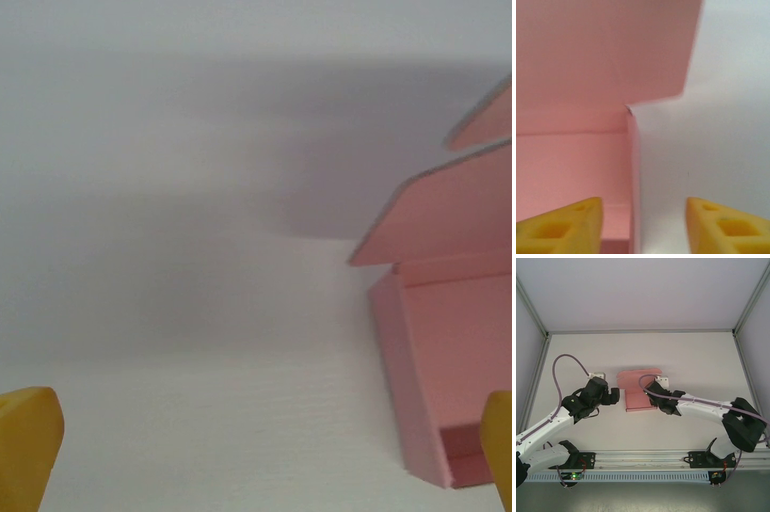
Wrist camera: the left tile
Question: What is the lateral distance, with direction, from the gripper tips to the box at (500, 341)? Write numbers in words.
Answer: Fourteen centimetres right

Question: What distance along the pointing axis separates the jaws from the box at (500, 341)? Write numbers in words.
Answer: Fourteen centimetres

